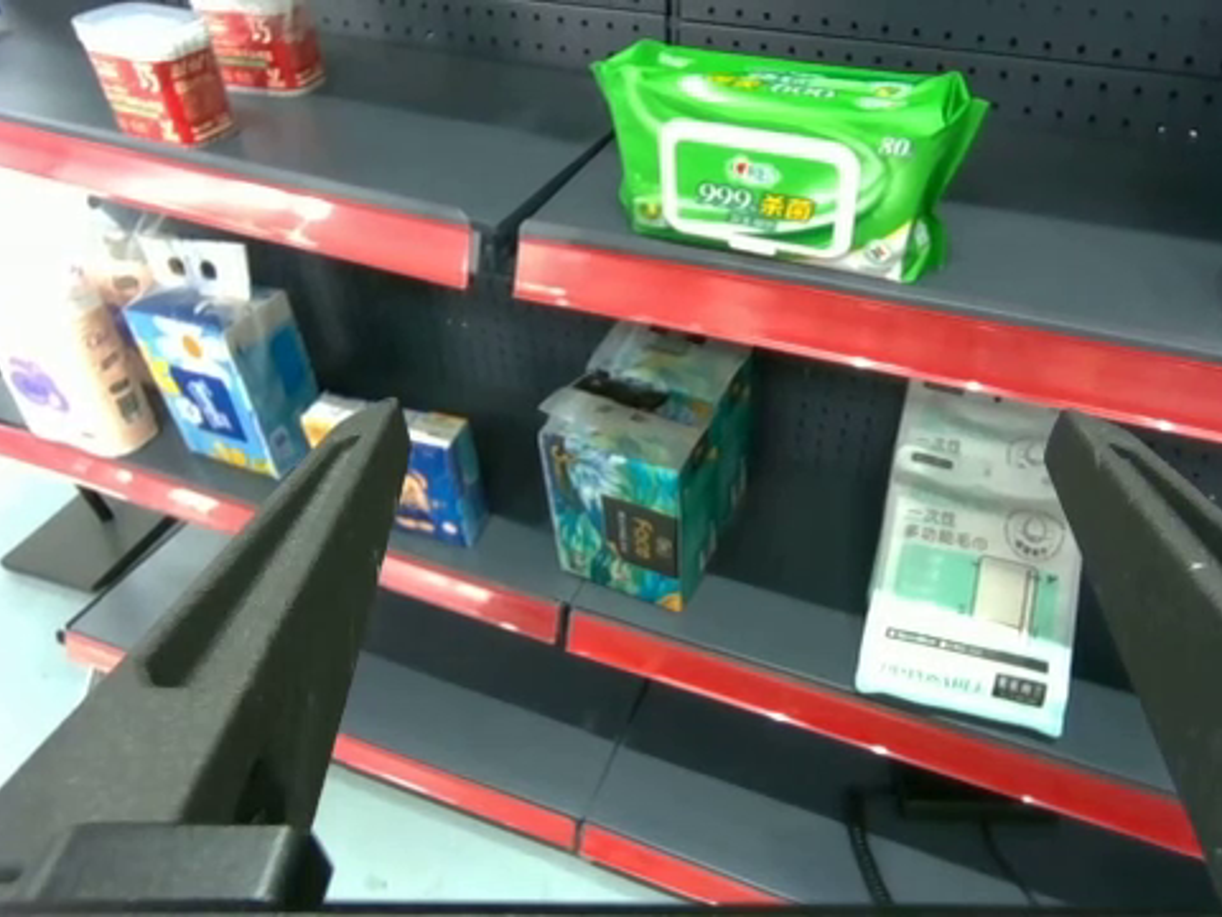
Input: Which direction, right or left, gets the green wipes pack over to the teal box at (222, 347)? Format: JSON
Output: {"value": "left"}
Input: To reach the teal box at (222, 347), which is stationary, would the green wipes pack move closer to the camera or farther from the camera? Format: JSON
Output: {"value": "farther"}
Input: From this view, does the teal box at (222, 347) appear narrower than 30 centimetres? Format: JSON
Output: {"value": true}
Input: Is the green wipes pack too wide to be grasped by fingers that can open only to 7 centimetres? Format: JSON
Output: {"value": true}
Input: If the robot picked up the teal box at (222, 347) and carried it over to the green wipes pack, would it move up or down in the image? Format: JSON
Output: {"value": "up"}
